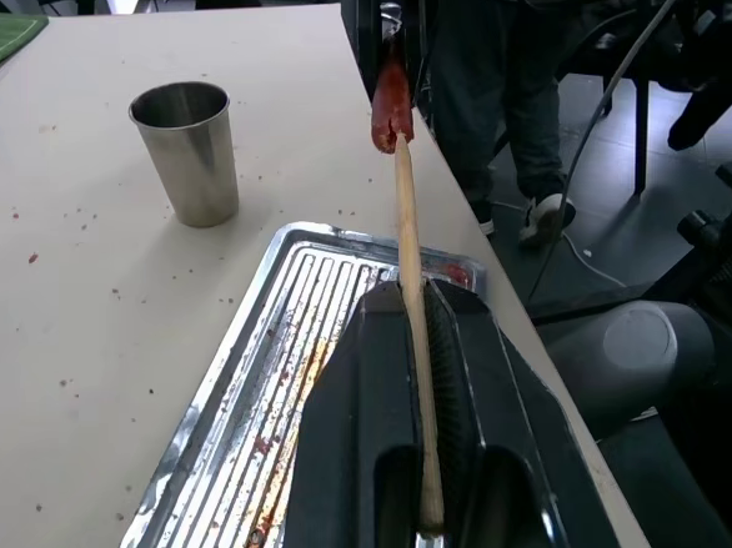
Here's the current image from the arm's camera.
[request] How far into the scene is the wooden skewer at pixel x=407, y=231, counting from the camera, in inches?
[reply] Approximately 4.4 in
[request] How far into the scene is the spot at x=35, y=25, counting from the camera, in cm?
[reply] Approximately 59.7 cm
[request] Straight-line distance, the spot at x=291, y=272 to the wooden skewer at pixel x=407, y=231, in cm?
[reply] Approximately 19.6 cm
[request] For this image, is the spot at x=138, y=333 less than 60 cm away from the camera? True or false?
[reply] True
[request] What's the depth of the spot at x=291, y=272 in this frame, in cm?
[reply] Approximately 30.1 cm
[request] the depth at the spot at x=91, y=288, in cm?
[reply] Approximately 30.0 cm
